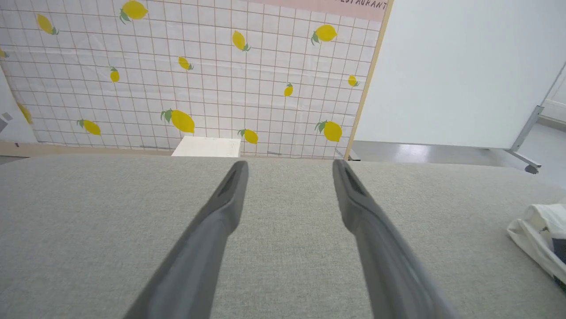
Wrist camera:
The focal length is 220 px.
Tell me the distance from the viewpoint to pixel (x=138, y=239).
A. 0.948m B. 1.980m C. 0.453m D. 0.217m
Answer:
D
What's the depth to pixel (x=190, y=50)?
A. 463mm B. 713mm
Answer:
B
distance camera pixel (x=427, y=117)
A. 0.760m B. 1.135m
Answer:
B
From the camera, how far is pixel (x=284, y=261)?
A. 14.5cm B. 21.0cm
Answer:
B
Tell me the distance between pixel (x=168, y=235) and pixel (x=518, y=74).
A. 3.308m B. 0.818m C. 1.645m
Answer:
C
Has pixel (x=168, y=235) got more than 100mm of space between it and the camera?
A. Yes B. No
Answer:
A
